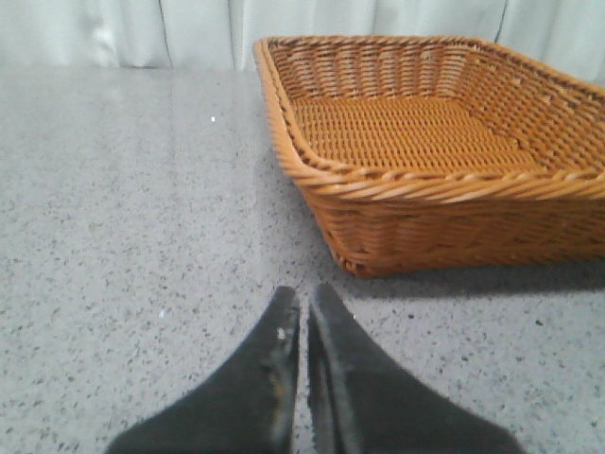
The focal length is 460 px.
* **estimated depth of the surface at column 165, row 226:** 28 cm.
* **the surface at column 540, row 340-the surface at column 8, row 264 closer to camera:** The surface at column 540, row 340.
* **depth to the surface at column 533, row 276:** 25 cm.
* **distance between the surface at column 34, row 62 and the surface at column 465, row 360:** 63 cm.
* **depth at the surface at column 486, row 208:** 20 cm.
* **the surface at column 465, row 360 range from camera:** 19 cm.
